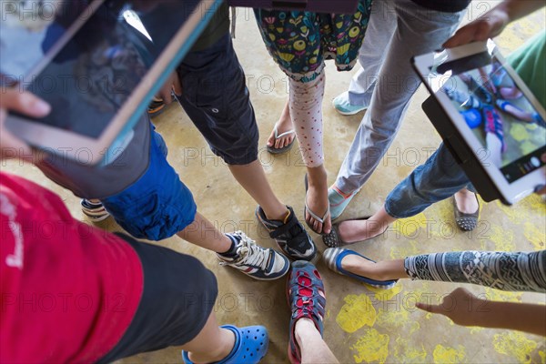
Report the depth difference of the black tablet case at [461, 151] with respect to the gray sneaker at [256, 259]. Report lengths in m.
Around -0.455m
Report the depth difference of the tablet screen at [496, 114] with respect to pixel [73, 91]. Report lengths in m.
Around 0.159m
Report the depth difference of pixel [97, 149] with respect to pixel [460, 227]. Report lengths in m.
Around -0.822m
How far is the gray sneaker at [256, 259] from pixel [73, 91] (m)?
Around 0.739m
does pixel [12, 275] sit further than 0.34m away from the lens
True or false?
True
